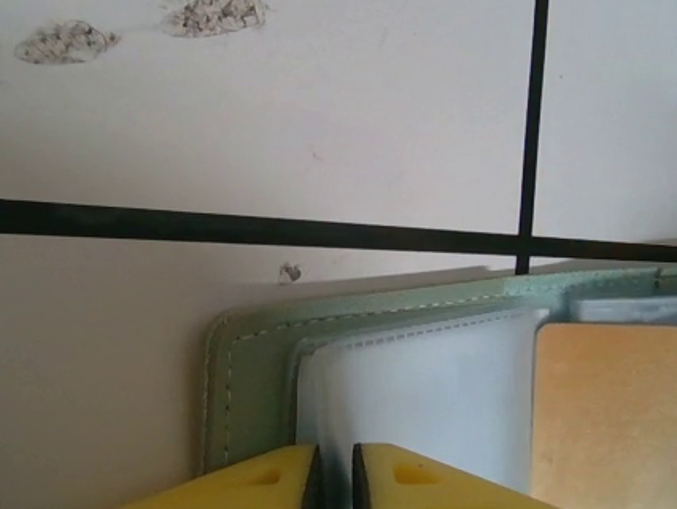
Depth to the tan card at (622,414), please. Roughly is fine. 12 cm
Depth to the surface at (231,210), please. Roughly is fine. 9 cm
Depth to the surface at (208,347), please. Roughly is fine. 9 cm
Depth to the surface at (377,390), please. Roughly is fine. 10 cm
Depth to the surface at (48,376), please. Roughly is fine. 8 cm
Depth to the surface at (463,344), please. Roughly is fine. 11 cm
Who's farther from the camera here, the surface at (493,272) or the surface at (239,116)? the surface at (493,272)
